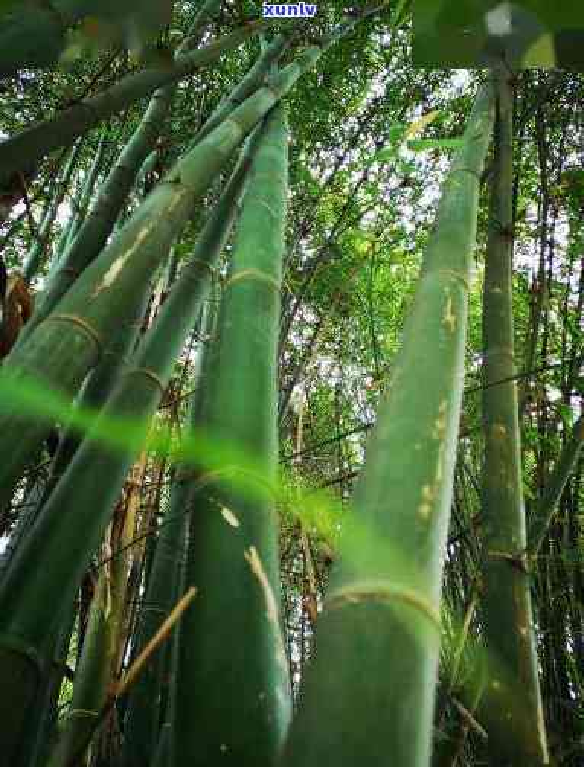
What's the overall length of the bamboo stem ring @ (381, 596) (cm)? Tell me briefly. 10.0 centimetres.
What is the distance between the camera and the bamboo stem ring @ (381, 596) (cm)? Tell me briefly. Looks like 89.4 centimetres.
